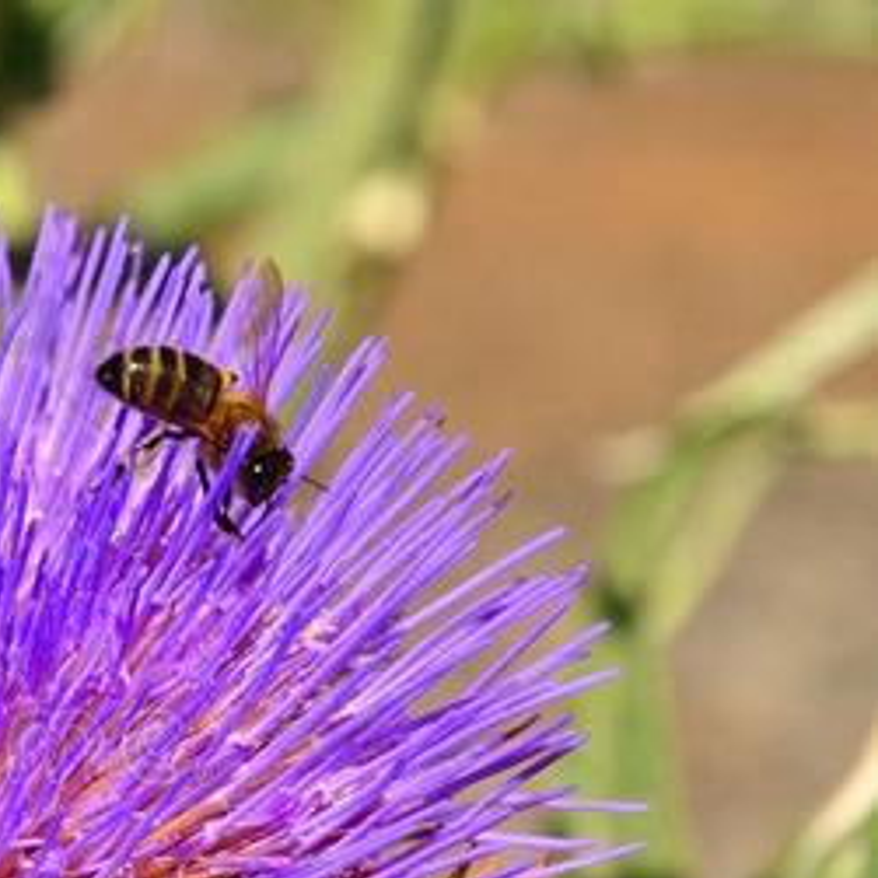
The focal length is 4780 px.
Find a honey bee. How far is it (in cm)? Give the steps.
Position in the image: (211, 407)
Edge pixels: (162, 344), (278, 491)
Apparent size = sqrt((278 - 162)^2 + (491 - 344)^2) = 187 px
Physical size ≈ 1.2 cm
Distance = focal length * physical size / apparent size = 4780 * 1.2 / 187 = 30.7 cm
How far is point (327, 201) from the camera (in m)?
0.405
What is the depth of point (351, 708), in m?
0.288
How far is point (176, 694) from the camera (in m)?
0.288
